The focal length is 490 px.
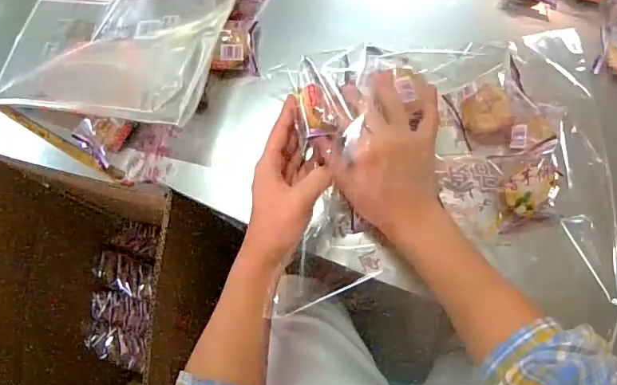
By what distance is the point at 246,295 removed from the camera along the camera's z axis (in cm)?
41.9

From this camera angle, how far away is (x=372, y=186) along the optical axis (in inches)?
17.04

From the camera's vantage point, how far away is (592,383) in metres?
0.279

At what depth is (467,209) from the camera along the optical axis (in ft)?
1.627

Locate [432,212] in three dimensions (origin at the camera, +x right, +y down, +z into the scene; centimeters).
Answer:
(11.1, 1.9, 43.4)

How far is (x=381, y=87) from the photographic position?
46.0 cm

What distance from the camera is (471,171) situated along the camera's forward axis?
50.1 centimetres

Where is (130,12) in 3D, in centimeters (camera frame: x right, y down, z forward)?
(-25.4, -23.6, 61.1)

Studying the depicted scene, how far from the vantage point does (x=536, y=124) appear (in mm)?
471

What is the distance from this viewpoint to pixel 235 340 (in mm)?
405

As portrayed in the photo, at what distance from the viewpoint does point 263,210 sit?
0.448 meters
